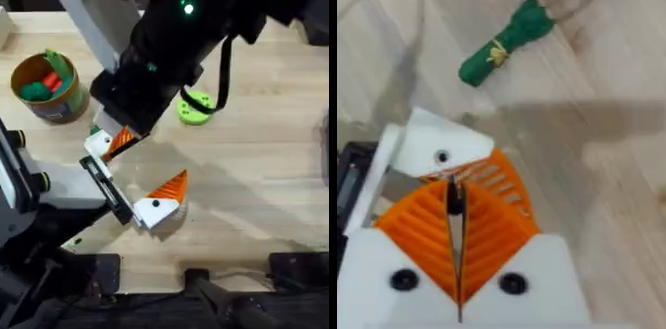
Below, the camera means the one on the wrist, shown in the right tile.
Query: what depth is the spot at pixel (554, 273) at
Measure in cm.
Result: 14 cm
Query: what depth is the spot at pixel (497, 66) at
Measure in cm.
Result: 39 cm
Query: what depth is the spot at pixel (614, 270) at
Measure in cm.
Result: 42 cm
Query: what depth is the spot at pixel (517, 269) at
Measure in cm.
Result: 15 cm
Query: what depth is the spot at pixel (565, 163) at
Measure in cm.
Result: 41 cm
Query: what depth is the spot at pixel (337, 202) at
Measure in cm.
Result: 22 cm
